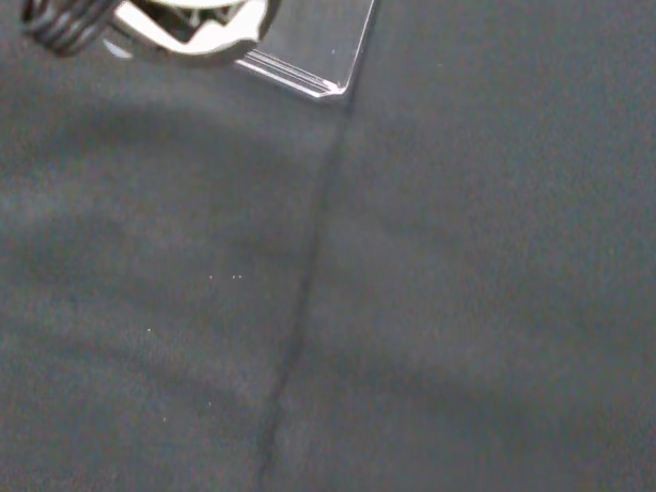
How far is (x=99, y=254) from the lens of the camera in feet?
0.882

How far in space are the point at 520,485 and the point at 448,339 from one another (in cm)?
6.9

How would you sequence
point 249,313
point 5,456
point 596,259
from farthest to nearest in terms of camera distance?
point 596,259 → point 249,313 → point 5,456

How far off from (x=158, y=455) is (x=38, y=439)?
4.2 centimetres

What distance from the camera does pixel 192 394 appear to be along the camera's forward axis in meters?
0.257

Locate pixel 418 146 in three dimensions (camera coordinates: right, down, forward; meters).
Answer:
(0.048, -0.053, 0.349)

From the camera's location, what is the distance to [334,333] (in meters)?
0.288

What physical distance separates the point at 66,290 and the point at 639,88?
1.218ft

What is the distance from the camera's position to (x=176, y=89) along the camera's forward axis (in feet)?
1.031

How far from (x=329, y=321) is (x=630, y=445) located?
158 mm

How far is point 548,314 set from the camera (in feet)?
1.084

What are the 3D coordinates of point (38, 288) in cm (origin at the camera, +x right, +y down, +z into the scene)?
(-11.2, 1.7, 25.5)

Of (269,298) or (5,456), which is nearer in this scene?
(5,456)

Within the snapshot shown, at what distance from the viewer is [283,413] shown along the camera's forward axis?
26.6 cm

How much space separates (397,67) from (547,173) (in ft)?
0.340

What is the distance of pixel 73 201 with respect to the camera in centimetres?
27.5

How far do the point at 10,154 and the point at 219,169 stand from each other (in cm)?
8.7

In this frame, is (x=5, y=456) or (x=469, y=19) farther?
(x=469, y=19)

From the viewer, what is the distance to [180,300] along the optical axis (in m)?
0.272

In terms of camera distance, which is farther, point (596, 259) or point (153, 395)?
point (596, 259)

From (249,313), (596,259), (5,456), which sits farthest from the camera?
(596,259)

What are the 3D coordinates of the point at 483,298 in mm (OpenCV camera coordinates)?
(76, 26, 322)

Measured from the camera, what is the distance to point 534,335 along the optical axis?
1.057ft
